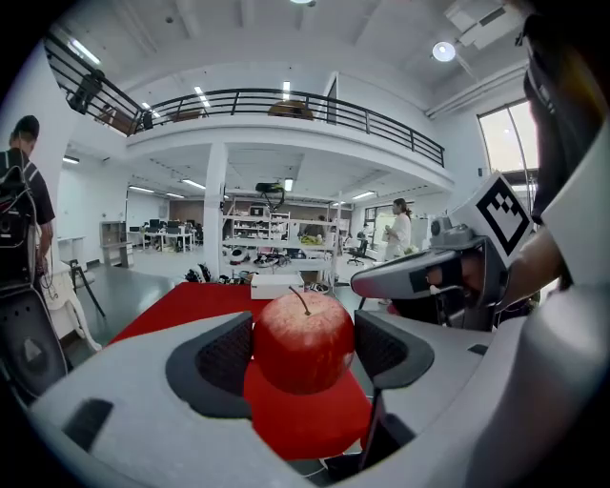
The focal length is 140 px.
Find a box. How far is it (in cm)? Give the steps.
Pixel: (277, 283)
Endpoints: (250, 287), (304, 285)
Size in pixels = √((304 - 250)² + (287 - 285)²) = 54 px
Actual size ≈ 24.2 cm
Distance from the camera = focal length · actual size / size in pixels = 140 · 24.2 / 54 = 62.7 cm
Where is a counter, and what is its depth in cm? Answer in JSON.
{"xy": [186, 299], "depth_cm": 50.3}
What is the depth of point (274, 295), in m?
0.63
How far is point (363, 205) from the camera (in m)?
6.24
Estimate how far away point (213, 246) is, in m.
2.07
